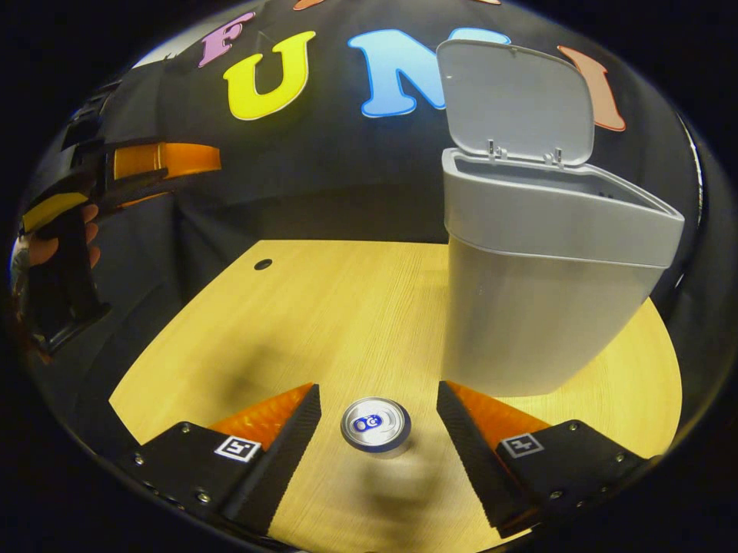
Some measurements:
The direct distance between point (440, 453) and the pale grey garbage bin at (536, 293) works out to 238 mm.
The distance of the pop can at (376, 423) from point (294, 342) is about 291 mm.
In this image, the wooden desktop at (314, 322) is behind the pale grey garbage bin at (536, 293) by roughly 285 mm.
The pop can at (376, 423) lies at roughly 150 mm from the camera.
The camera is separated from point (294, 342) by 406 mm.
